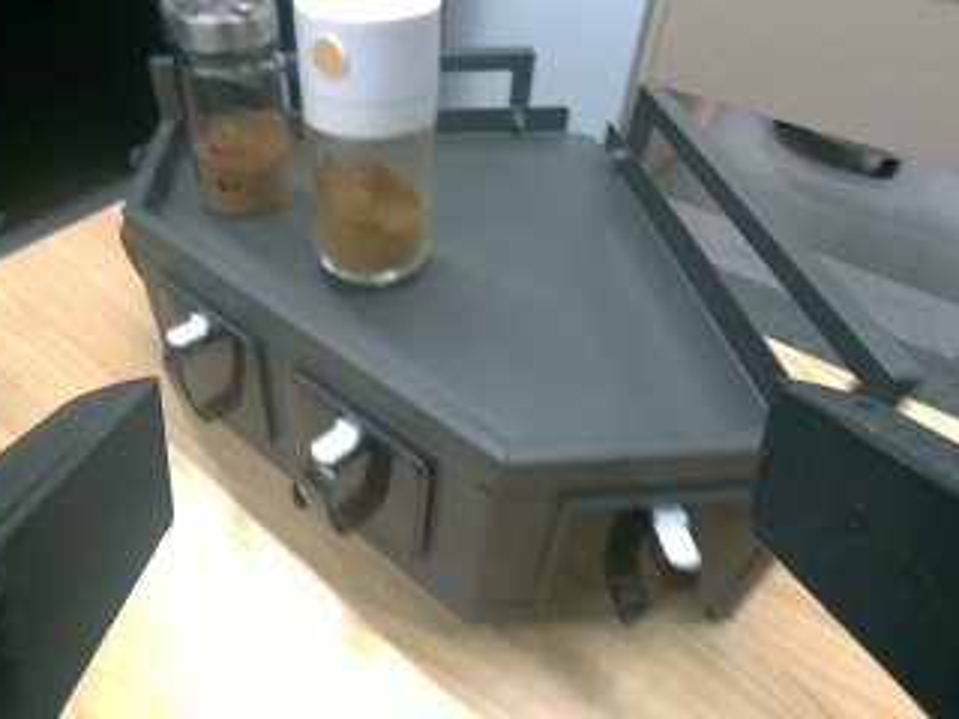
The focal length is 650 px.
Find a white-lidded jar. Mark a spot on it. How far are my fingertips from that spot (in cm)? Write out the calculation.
Where the fingertips would meet: at (452, 398), depth ~ 11.2 cm
White-lidded jar: at (367, 43), depth ~ 26.5 cm
Ahead = object depth - fingertip depth = 26.5 - 11.2 = 15.3 cm
Right of the fingertips ~ -2.3 cm
Down from the fingertips ~ -13.6 cm
Distance = sqrt(ahead**2 + right**2 + down**2) = sqrt(15.3**2 + (-2.3)**2 + (-13.6)**2) = 20.6 cm
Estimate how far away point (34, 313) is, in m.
0.53
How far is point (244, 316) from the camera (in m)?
0.31
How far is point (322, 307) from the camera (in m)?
0.33
